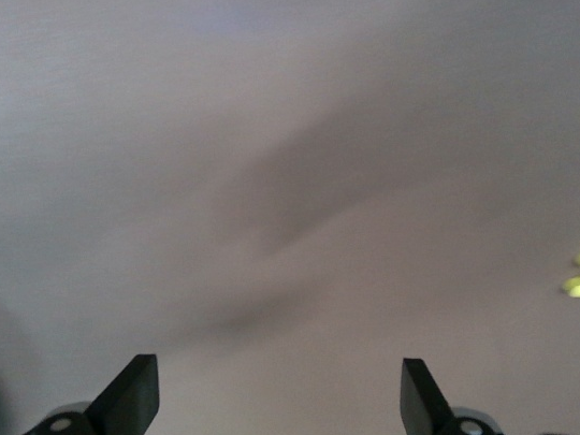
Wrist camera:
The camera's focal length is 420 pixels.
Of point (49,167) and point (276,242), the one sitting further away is point (276,242).
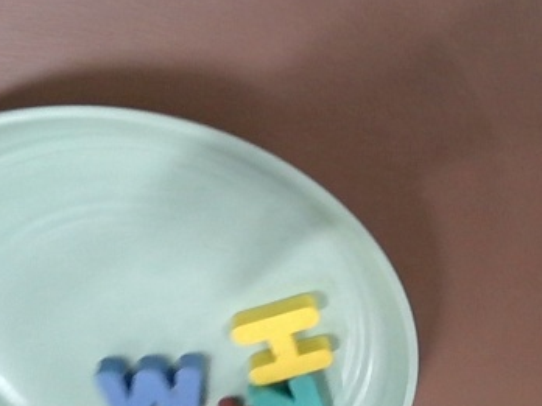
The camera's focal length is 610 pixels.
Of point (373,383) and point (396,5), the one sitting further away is point (373,383).
